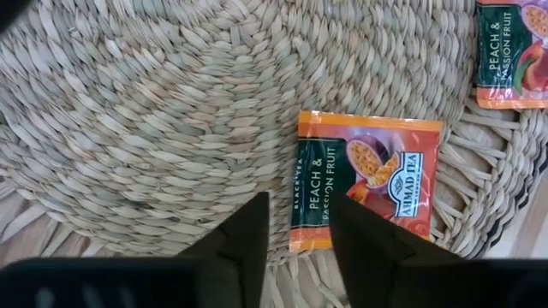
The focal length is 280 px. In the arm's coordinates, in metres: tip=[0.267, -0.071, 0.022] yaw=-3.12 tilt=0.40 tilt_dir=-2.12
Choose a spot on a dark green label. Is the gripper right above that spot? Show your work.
Dark green label: pixel (324, 170)
Going straight down, the gripper lands at: (291, 198)
Offset right in the image ≈ 0.014 m
Offset up in the image ≈ 0.013 m
Image right, in the arm's axes = (cos(yaw), sin(yaw)) = (cos(-3.12), sin(-3.12)) = (-1.000, -0.022)
Image up, in the arm's axes = (-sin(yaw), cos(yaw)) = (0.022, -1.000)
Move = offset right × image right + offset up × image up = 0.014 × (-1.000, -0.022) + 0.013 × (0.022, -1.000) = (-0.014, -0.013) m
Target = tip + move = (0.267, -0.071) + (-0.014, -0.013) = (0.253, -0.084) m
Length of the move = √((-0.014)² + (-0.013)²) = 0.019 m
Lined up (within 0.02 m)? 0.019 < 0.02, so yes
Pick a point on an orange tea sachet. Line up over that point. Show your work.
Orange tea sachet: pixel (368, 155)
Going straight down, the gripper lands at: (291, 198)
Offset right in the image ≈ 0.035 m
Offset up in the image ≈ 0.019 m
Image right, in the arm's axes = (cos(yaw), sin(yaw)) = (cos(-3.12), sin(-3.12)) = (-1.000, -0.022)
Image up, in the arm's axes = (-sin(yaw), cos(yaw)) = (0.022, -1.000)
Move = offset right × image right + offset up × image up = 0.035 × (-1.000, -0.022) + 0.019 × (0.022, -1.000) = (-0.035, -0.020) m
Target = tip + move = (0.267, -0.071) + (-0.035, -0.020) = (0.232, -0.091) m
Length of the move = √((-0.035)² + (-0.020)²) = 0.040 m
Lined up to begin with (within 0.02 m)? 0.040 ≥ 0.02, so no
